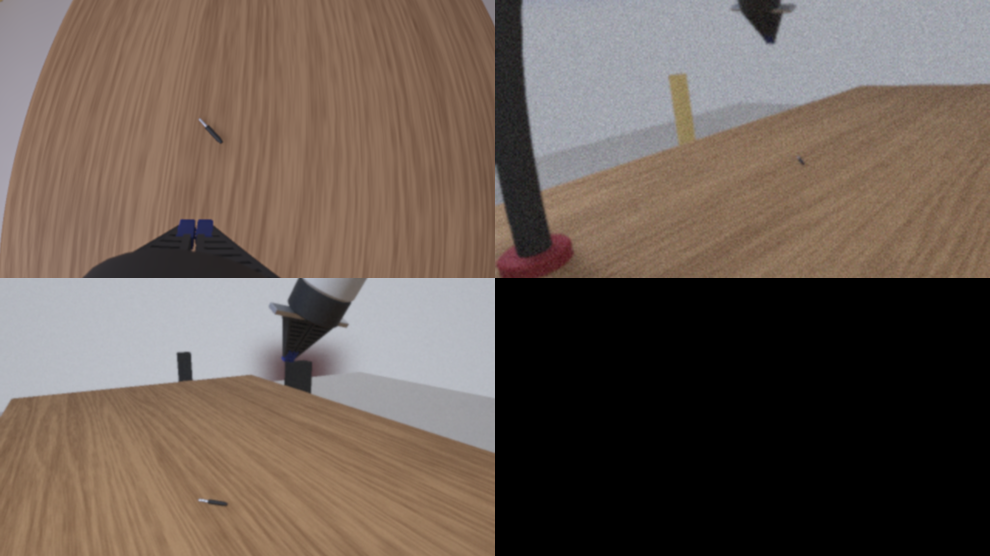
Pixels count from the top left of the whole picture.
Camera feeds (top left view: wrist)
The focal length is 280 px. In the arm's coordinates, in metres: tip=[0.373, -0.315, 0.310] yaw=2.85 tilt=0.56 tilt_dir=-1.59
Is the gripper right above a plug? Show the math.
Plug: at (211, 132)
Going straight down, the gripper lands at: (241, 229)
Offset right in the picture ≈ -0.039 m
Offset up in the picture ≈ 0.138 m
Picture right, in the arm's axes = (cos(yaw), sin(yaw)) = (cos(2.85), sin(2.85)) = (-0.958, 0.287)
Picture up, in the arm's axes = (-sin(yaw), cos(yaw)) = (-0.287, -0.958)
Move = offset right × picture right + offset up × picture up = -0.039 × (-0.958, 0.287) + 0.138 × (-0.287, -0.958) = (-0.002, -0.143) m
Goal = tip + move = (0.373, -0.315) + (-0.002, -0.143) = (0.371, -0.458) m
Distance to move = √((-0.002)² + (-0.143)²) = 0.143 m
Lined up (within 0.02 m)? 0.143 ≥ 0.02, so no
